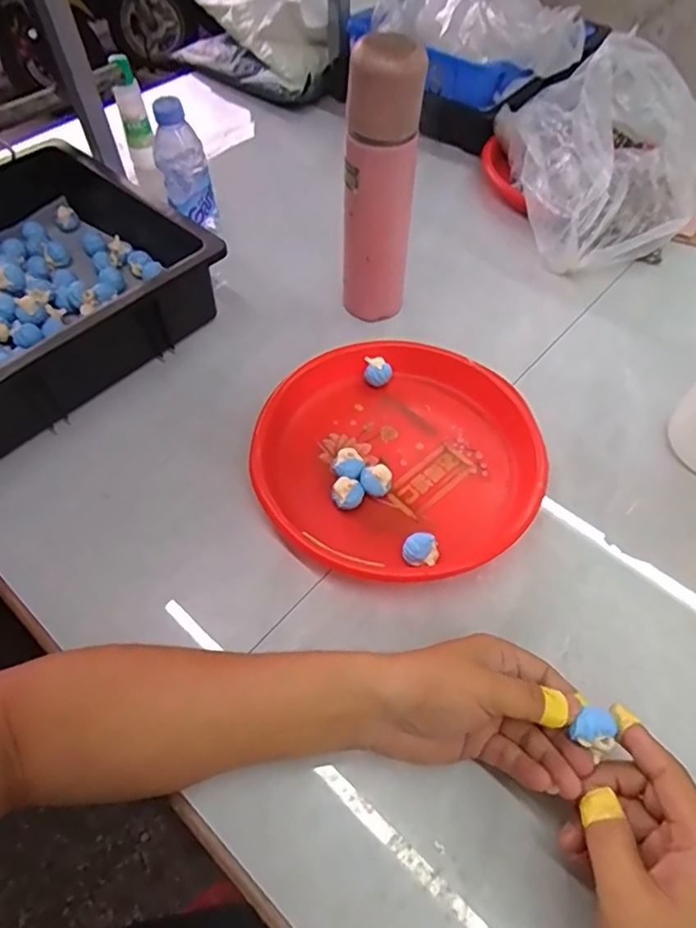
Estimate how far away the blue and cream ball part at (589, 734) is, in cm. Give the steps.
Endpoints: (577, 714), (614, 748)
True size ≈ 3.0 cm
Apparent size = √((614 - 577)² + (748 - 714)²) = 50 px
Focal length ≈ 570 px
Depth = focal length · true size / apparent size = 570 · 3.0 / 50 = 34.2 cm
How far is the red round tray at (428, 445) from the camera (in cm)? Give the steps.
Endpoints: (247, 460), (548, 460)
True size ≈ 27.5 cm
Apparent size = 548 - 247 = 301 px
Depth = focal length · true size / apparent size = 570 · 27.5 / 301 = 52.1 cm
